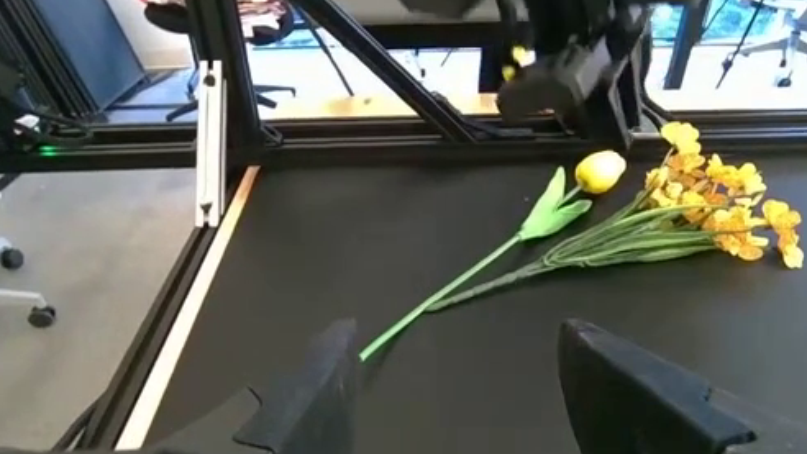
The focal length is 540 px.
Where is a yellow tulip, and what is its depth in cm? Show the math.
Pixel: (597, 169)
Endpoints: (585, 157), (614, 186)
Apparent size = sqrt((614 - 585)^2 + (186 - 157)^2) = 41 px
True size: about 3.7 cm
Depth = focal length * true size / apparent size = 540 * 3.7 / 41 = 48.7 cm
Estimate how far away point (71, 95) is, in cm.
252.6
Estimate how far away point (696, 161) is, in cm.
44.9
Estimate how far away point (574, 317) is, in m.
0.367
